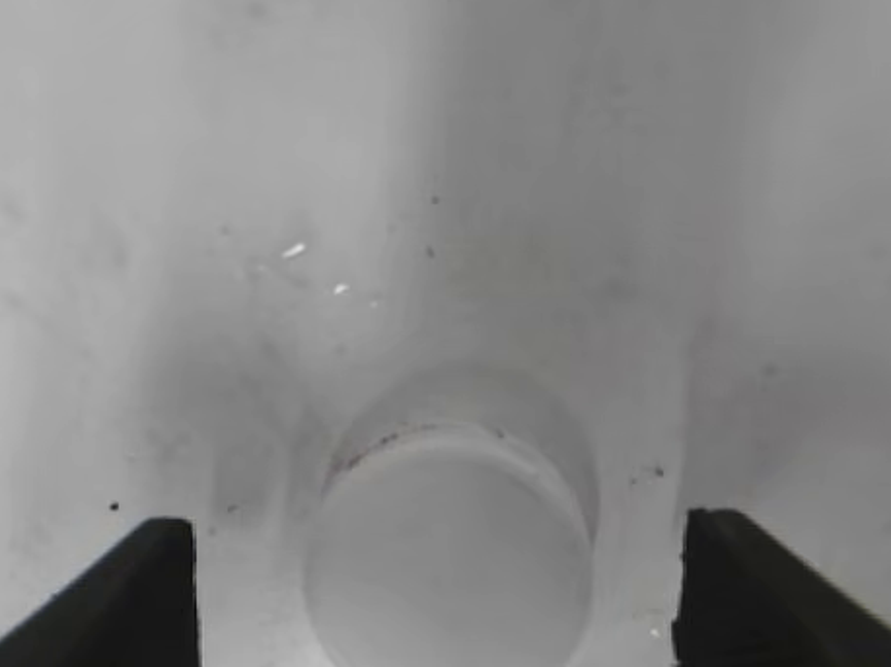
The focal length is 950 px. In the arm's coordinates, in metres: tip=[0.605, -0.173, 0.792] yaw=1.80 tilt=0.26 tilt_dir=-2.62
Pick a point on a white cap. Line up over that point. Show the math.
White cap: at (446, 568)
Where the gripper would land: (446, 548)
Gap right in the image ≈ 0.000 m
Gap up in the image ≈ -0.003 m
Image right, in the arm's axes = (cos(yaw), sin(yaw)) = (cos(1.80), sin(1.80)) = (-0.227, 0.974)
Image up, in the arm's axes = (-sin(yaw), cos(yaw)) = (-0.974, -0.227)
Move = gap right × image right + gap up × image up = 0.000 × (-0.227, 0.974) + (-0.003) × (-0.974, -0.227) = (0.003, 0.001) m
Goal = tip + move = (0.605, -0.173) + (0.003, 0.001) = (0.608, -0.172) m
Length of the move = √(0.003² + 0.001²) = 0.003 m
Lined up before moving (within 0.02 m)? 0.003 < 0.02, so yes
